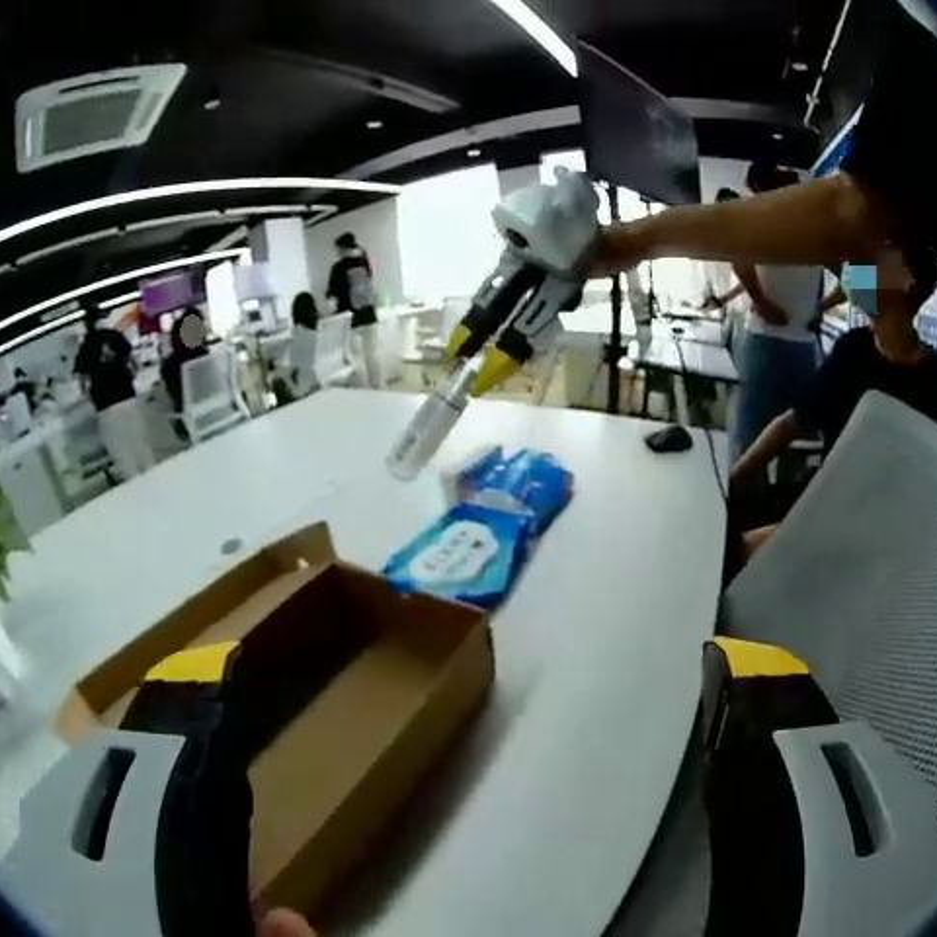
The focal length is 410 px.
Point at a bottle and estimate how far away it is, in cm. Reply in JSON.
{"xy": [446, 405], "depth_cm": 34.2}
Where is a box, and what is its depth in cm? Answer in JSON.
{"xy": [393, 672], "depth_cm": 32.9}
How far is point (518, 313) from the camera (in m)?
0.351
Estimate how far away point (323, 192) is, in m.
4.903
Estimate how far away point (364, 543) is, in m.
0.515
